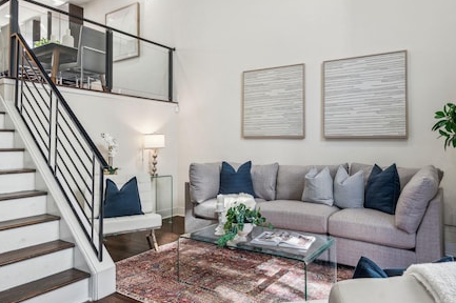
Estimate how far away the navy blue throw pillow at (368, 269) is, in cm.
102.7
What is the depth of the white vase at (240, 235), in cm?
253.5
